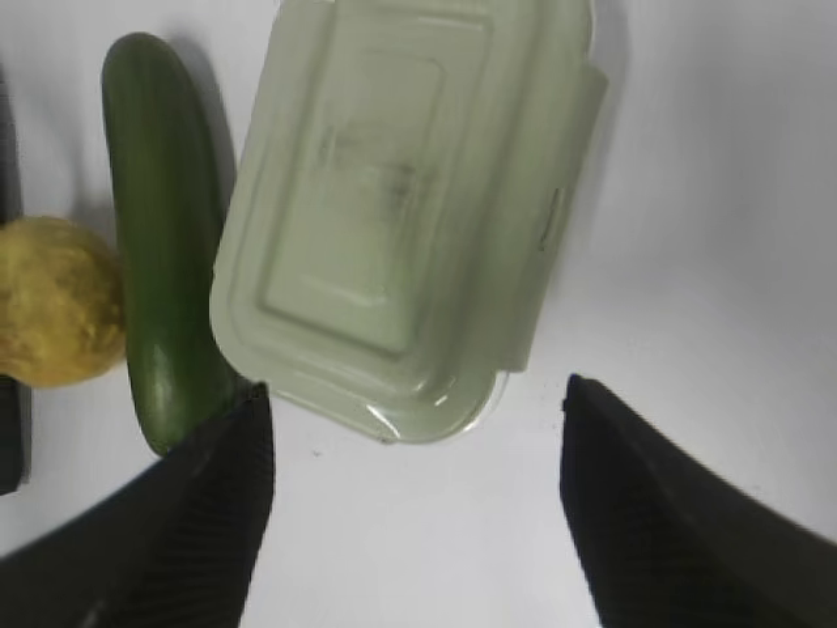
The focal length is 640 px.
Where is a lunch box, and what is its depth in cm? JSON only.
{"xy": [392, 198], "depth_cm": 19.0}
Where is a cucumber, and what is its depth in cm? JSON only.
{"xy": [162, 234], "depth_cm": 25.8}
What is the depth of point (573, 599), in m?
0.222
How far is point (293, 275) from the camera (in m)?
0.201
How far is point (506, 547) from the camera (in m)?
0.232
